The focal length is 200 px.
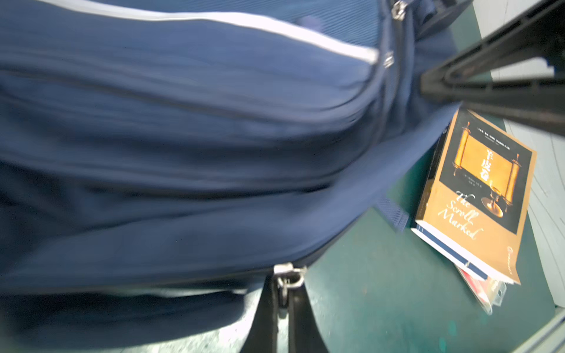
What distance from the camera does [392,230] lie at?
0.257 meters

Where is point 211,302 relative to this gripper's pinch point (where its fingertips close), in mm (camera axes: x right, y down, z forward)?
(-49, 38, 50)

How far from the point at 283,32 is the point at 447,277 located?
363 mm

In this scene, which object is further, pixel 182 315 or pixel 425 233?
pixel 425 233

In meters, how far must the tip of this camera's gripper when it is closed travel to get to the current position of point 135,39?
0.131

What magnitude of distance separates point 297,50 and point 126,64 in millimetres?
86

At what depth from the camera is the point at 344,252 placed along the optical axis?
22.7cm

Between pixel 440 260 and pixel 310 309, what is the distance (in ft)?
1.033

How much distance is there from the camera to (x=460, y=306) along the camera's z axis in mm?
283

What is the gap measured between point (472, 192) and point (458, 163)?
0.042 meters

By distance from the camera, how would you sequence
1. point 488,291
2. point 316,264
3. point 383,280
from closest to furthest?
point 316,264
point 383,280
point 488,291

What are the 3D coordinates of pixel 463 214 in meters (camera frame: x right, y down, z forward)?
(0.248, 0.054, 0.266)

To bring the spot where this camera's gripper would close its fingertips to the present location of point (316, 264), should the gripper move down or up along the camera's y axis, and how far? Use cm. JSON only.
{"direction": "down", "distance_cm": 4.3}

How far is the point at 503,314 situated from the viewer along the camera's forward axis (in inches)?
12.47

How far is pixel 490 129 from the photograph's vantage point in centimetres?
32.1

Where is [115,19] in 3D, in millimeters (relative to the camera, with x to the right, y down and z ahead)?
(-81, -70, 96)

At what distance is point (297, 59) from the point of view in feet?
0.366

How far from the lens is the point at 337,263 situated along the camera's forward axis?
222 mm

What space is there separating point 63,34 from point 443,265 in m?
0.429

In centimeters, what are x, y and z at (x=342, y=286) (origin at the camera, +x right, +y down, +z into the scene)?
(7.0, 12.0, 22.0)

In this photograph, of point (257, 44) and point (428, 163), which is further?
point (428, 163)

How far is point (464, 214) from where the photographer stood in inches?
10.49

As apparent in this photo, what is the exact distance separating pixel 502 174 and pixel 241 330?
0.413 metres

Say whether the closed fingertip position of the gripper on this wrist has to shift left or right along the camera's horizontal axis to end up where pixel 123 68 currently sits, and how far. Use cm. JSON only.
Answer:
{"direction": "left", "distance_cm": 7.4}

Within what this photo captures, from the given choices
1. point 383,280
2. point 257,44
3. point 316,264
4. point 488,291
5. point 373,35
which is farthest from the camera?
point 488,291

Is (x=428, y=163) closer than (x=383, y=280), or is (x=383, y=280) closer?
(x=383, y=280)

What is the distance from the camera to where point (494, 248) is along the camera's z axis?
26.3cm
